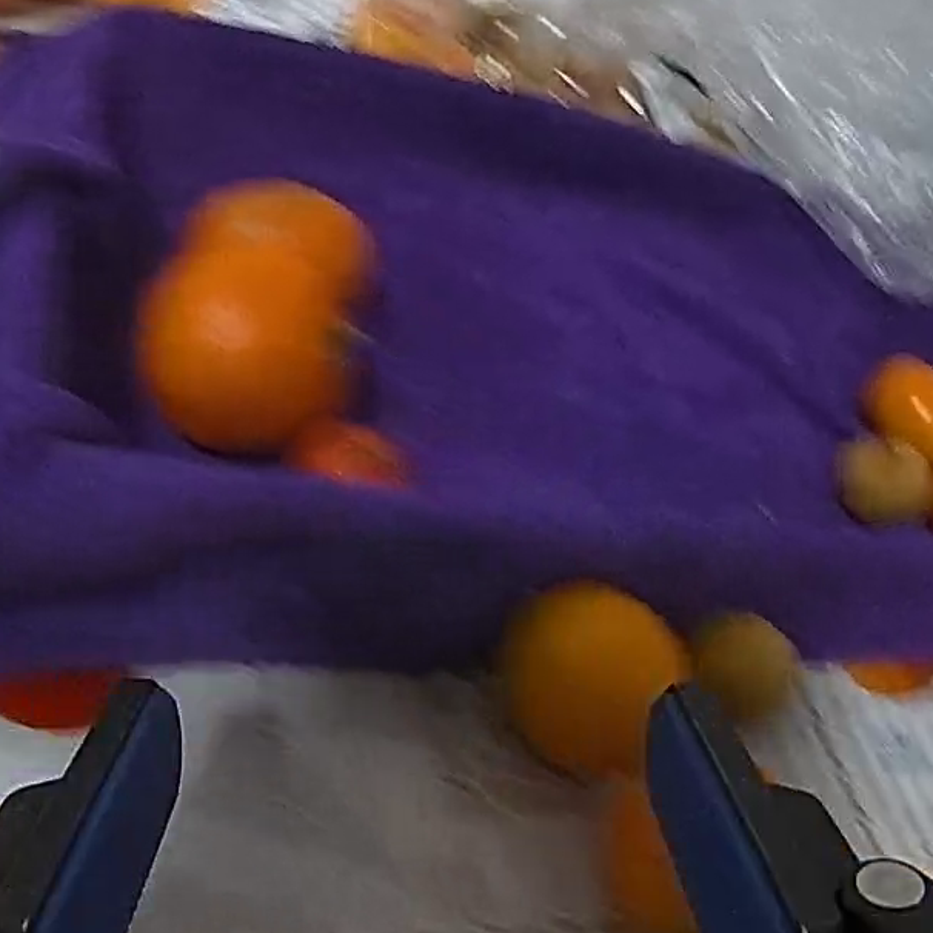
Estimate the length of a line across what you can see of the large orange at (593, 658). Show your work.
Physical size ≈ 3.2 cm
Endpoints: (542, 758), (627, 594)
Size in pixels = √((627 - 542)² + (758 - 594)²) = 185 px
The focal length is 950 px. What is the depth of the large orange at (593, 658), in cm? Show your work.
Distance from the camera = focal length · physical size / size in pixels = 950 · 3.2 / 185 = 16.4 cm
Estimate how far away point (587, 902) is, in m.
0.148
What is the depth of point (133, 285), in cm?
21.2
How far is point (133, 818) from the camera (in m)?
0.093
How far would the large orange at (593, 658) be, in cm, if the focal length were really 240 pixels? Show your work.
Distance from the camera = focal length · physical size / size in pixels = 240 · 3.2 / 185 = 4.2 cm
